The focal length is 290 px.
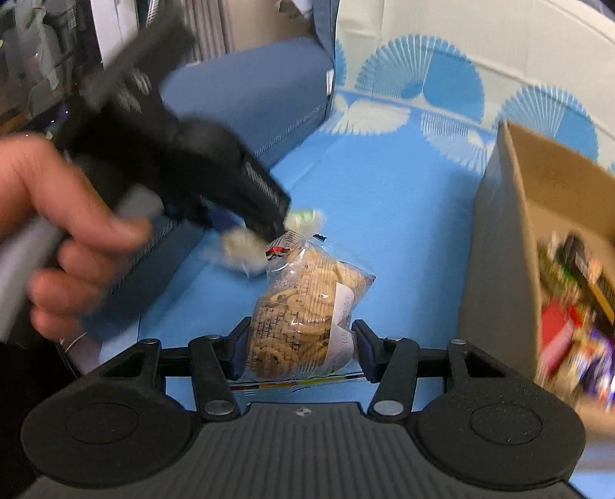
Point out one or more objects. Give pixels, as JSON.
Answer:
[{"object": "box", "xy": [496, 246]}]

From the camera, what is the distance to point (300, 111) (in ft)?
1.384

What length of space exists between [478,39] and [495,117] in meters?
0.164

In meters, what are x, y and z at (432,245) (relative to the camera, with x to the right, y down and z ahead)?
(0.124, -0.011, 0.261)

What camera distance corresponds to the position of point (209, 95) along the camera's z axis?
26.8 cm

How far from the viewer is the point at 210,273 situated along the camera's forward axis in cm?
24.1

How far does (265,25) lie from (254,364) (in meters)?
0.955

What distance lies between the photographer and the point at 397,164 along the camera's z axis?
343 mm

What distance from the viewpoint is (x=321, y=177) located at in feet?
1.056

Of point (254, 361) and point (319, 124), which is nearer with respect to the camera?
point (254, 361)

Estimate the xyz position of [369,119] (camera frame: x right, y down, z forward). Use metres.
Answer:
(0.105, -0.226, 0.423)

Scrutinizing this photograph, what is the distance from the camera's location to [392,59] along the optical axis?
1.493 ft

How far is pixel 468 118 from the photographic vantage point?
17.52 inches

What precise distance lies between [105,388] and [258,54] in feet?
1.307

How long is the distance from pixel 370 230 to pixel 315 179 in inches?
3.75

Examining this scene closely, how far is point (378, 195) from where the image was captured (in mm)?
304

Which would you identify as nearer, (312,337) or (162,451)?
(162,451)
